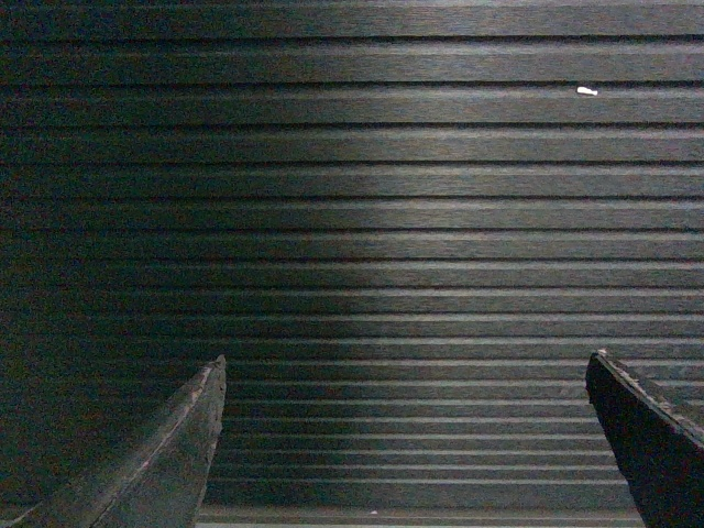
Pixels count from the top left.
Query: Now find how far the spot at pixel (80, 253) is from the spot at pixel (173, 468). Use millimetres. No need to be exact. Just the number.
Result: 277
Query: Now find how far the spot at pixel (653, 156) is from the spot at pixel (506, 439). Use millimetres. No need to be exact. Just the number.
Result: 252
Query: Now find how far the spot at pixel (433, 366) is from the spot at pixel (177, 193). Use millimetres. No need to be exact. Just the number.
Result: 223
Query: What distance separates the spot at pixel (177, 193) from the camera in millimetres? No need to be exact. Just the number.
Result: 279
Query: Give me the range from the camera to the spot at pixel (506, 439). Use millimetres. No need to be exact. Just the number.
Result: 385
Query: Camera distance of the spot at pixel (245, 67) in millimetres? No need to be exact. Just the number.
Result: 242
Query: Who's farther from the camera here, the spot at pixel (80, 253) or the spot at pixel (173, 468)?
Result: spot at pixel (80, 253)
